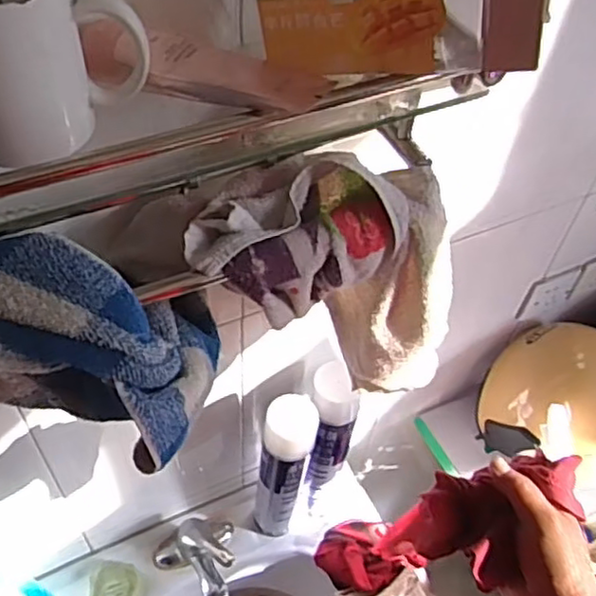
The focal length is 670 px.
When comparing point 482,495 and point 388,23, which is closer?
point 388,23

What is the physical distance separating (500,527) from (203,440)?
0.646 metres

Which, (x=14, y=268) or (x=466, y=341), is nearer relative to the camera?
(x=14, y=268)

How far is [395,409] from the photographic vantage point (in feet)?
3.728

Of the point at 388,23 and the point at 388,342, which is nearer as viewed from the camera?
the point at 388,23

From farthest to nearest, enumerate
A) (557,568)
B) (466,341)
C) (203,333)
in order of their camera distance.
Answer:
(466,341), (203,333), (557,568)

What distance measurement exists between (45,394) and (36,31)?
0.233 meters

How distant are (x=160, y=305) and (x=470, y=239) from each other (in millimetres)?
602

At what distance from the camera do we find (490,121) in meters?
0.767

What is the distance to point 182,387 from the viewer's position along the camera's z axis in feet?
1.519

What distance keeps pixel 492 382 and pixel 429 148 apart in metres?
0.427

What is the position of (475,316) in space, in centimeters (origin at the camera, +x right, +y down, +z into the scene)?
(28.1, 2.9, 108.0)

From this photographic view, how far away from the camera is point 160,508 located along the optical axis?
0.982 metres

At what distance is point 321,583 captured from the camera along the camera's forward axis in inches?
39.34

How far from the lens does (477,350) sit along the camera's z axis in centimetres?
112.5

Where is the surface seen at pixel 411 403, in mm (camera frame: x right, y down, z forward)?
(192, 178, 1141)

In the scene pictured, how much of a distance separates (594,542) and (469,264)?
0.439 metres

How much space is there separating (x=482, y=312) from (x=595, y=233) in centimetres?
19.7

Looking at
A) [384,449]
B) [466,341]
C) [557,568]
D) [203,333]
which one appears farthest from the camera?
[384,449]

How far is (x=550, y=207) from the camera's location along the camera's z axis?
924 mm

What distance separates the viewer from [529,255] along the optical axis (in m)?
0.980

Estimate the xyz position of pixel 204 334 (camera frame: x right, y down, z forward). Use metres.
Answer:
(-0.079, 0.030, 0.561)

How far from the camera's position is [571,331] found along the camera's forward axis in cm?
104.5
